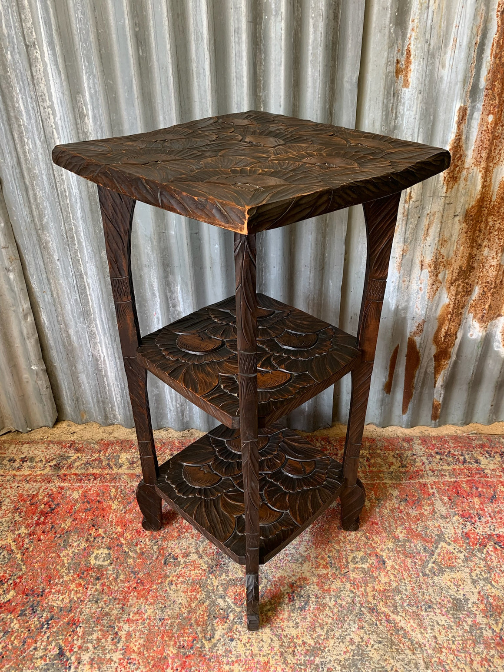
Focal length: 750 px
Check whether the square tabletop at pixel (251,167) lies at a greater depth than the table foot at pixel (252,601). No
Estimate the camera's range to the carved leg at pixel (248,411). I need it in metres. About 1.06 m
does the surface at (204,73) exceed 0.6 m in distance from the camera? Yes
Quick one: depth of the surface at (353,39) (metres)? About 1.31 m
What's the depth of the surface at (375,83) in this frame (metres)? About 1.35 m
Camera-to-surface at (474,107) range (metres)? About 1.36 m
